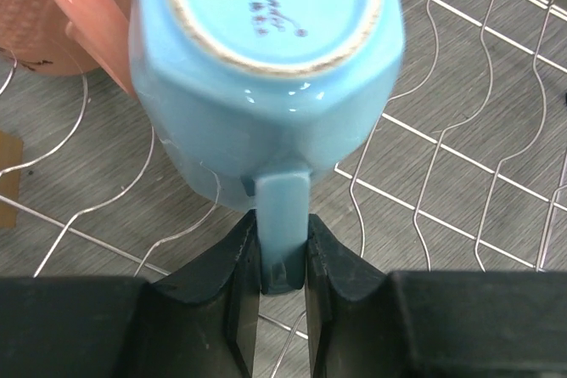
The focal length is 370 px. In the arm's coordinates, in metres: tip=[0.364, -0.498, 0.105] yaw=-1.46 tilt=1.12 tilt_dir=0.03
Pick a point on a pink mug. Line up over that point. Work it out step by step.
Pink mug: at (48, 14)
Spot straight below the gripper: (281, 220)
Offset right in the image ≈ -0.093 m
Offset up in the image ≈ 0.075 m
Image right, in the arm's axes = (cos(yaw), sin(yaw)) = (cos(-1.46), sin(-1.46)) = (0.111, -0.994)
Image up, in the arm's axes = (-sin(yaw), cos(yaw)) = (0.994, 0.111)
Move = offset right · image right + offset up · image up = -0.093 · (0.111, -0.994) + 0.075 · (0.994, 0.111) = (0.064, 0.101) m
New position = tip + move = (0.364, -0.498) + (0.064, 0.101) = (0.428, -0.397) m
Length of the move = √(0.064² + 0.101²) = 0.120 m
Lined up before moving (within 0.02 m)? 0.120 ≥ 0.02, so no
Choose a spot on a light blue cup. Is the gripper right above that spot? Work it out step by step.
Light blue cup: at (266, 47)
Spot straight below the gripper: (281, 220)
Offset right in the image ≈ -0.016 m
Offset up in the image ≈ 0.027 m
Image right, in the arm's axes = (cos(yaw), sin(yaw)) = (cos(-1.46), sin(-1.46)) = (0.111, -0.994)
Image up, in the arm's axes = (-sin(yaw), cos(yaw)) = (0.994, 0.111)
Move = offset right · image right + offset up · image up = -0.016 · (0.111, -0.994) + 0.027 · (0.994, 0.111) = (0.025, 0.019) m
New position = tip + move = (0.364, -0.498) + (0.025, 0.019) = (0.389, -0.479) m
Length of the move = √(0.025² + 0.019²) = 0.031 m
Lined up (within 0.02 m)? 0.031 ≥ 0.02, so no
